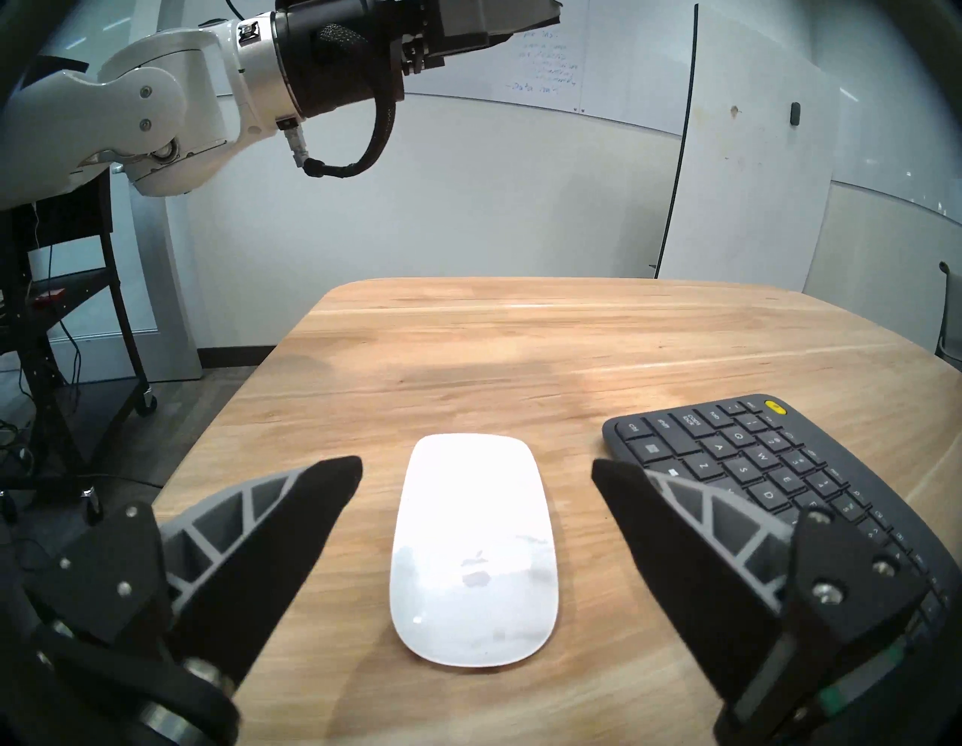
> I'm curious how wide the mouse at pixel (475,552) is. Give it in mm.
approximately 59mm
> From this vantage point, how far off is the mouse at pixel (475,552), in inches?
approximately 4.9in
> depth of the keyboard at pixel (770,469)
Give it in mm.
approximately 163mm
